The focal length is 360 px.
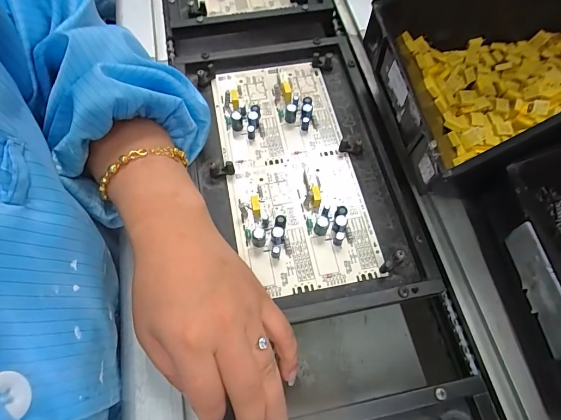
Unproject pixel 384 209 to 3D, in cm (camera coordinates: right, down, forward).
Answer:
(8.4, -0.1, 29.1)

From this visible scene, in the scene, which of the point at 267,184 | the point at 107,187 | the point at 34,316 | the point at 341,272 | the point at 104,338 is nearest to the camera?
the point at 34,316

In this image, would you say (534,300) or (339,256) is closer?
(534,300)

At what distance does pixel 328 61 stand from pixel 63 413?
1.118 feet

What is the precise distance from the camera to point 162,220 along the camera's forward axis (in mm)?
208

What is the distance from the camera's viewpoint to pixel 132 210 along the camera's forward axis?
21.4cm

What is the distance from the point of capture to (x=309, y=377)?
1.091ft

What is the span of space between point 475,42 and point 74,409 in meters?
0.404

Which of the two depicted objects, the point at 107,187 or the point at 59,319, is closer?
the point at 59,319

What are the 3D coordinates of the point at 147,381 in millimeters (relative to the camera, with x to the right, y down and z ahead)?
(-82, 106, 222)

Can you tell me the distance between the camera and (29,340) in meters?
0.154

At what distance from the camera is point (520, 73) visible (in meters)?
0.326

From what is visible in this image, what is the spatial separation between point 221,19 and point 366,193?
0.804 ft

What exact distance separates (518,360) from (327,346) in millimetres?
160

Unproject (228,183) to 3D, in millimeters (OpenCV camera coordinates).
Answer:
(-43, -22, 297)

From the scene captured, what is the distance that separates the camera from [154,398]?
0.717 feet

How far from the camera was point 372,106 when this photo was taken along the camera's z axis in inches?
12.77

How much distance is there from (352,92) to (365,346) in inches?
9.48

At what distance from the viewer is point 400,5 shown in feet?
0.962

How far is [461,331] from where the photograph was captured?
252 mm

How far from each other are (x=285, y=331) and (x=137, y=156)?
14.3cm

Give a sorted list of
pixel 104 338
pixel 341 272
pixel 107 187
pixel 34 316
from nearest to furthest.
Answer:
pixel 34 316, pixel 104 338, pixel 107 187, pixel 341 272

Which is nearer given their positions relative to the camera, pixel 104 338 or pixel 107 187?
pixel 104 338
